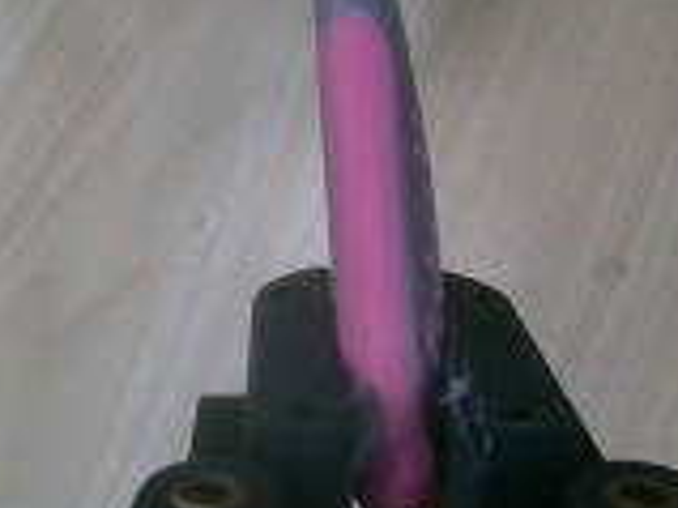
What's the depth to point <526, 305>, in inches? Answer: 7.4 inches
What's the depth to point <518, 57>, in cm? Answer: 20.8 centimetres
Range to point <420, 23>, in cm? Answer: 21.4 centimetres
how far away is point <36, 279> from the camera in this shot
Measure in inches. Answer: 7.8 inches
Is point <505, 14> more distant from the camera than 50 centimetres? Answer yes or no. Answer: no
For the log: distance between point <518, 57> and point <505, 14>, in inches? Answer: 0.5 inches
